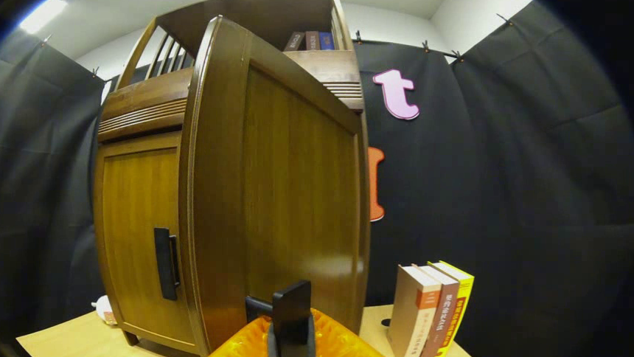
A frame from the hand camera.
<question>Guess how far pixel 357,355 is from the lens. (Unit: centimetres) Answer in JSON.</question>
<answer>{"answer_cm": 7}</answer>
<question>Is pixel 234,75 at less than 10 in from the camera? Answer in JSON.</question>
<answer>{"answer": true}</answer>
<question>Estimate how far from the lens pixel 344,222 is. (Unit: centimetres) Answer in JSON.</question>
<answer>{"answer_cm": 31}</answer>
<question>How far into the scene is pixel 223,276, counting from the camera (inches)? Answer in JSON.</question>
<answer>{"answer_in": 5}</answer>
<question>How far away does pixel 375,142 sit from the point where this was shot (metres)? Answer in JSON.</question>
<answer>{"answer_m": 0.92}</answer>
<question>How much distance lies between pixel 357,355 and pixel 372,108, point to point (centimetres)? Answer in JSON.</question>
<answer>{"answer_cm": 99}</answer>
